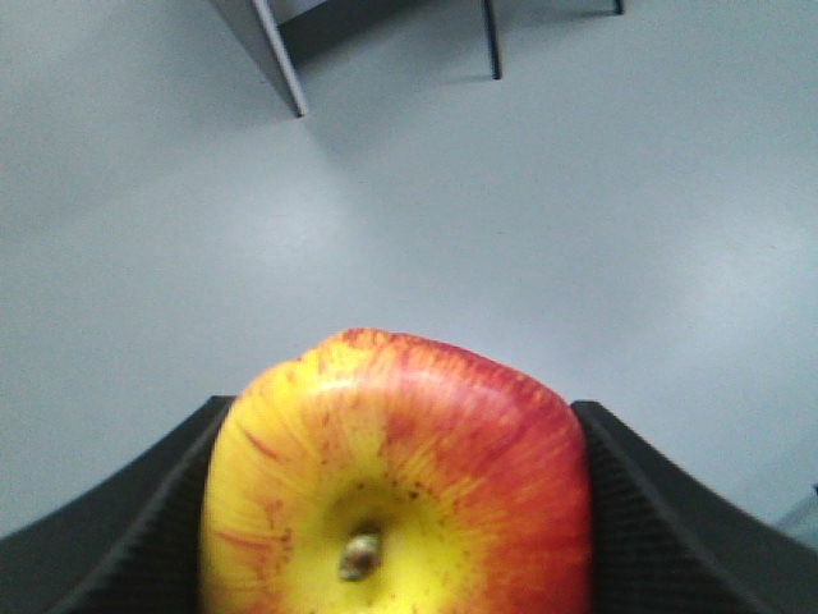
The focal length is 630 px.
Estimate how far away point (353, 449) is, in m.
0.095
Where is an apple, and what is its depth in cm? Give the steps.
Location: (396, 473)
Edges: (208, 471), (587, 471)
Span in pixels = 587 - 208 = 379 px
Physical span ≈ 6.0 cm
Distance from the camera = focal length · physical span / span in pixels = 630 · 6.0 / 379 = 10.0 cm
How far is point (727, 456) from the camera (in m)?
1.067
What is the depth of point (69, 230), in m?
1.480
